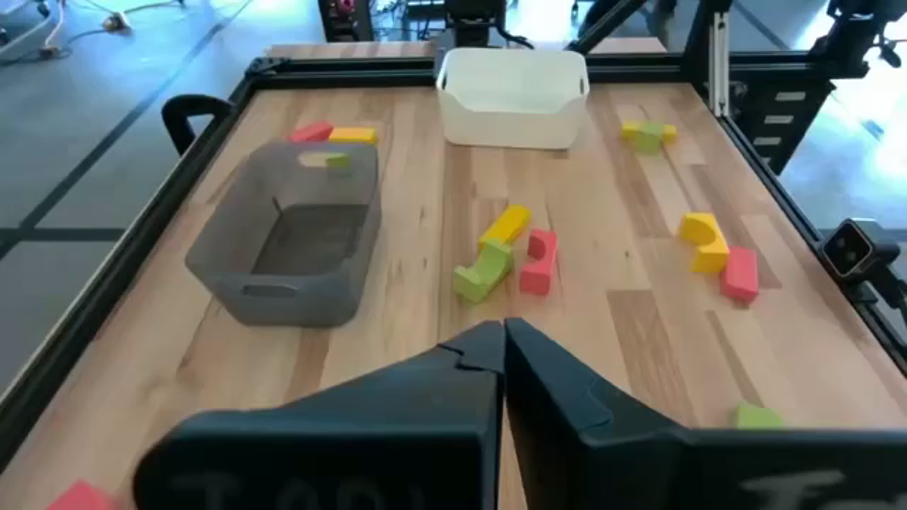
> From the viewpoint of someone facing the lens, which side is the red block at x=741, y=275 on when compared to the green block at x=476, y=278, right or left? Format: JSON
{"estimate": "left"}
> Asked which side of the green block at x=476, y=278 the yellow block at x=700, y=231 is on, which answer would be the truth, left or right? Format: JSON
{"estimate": "right"}
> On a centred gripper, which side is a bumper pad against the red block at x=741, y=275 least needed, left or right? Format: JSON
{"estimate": "left"}
